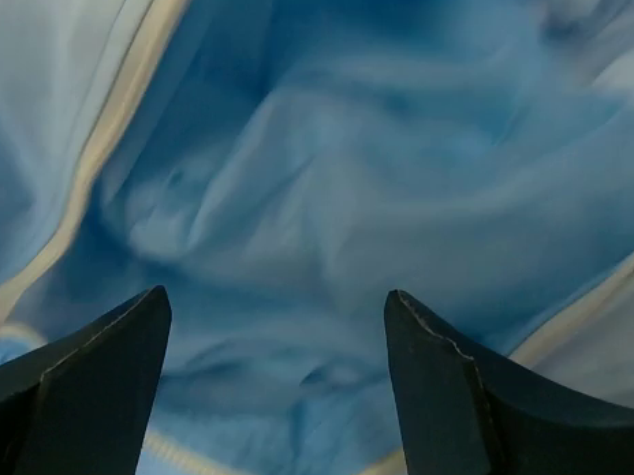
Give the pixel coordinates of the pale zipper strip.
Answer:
[122,111]

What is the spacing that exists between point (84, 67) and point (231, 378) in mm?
136

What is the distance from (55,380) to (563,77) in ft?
0.619

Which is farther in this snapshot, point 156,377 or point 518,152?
point 518,152

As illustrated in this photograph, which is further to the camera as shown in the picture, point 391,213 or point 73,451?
point 391,213

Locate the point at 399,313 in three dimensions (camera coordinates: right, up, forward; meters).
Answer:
(0.021, -0.019, 0.134)

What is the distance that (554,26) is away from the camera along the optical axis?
19.5 centimetres

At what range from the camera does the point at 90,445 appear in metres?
0.092

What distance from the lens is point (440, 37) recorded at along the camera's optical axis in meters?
0.213

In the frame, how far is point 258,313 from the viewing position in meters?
0.221

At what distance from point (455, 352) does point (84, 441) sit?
0.221 ft

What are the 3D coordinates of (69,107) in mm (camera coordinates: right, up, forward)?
(-90, 47, 190)

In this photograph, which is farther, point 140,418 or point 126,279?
point 126,279

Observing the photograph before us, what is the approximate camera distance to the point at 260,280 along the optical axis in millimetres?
215

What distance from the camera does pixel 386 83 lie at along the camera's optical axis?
212 mm

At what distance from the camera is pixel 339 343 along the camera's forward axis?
0.702ft

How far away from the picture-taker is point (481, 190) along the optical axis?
0.630 ft

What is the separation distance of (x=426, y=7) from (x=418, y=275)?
0.108 m
